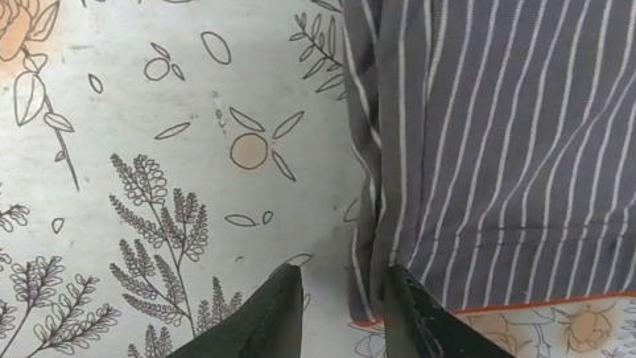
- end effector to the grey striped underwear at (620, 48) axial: 0.045m.
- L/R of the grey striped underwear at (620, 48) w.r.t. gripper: Right.
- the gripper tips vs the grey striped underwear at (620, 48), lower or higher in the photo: Lower.
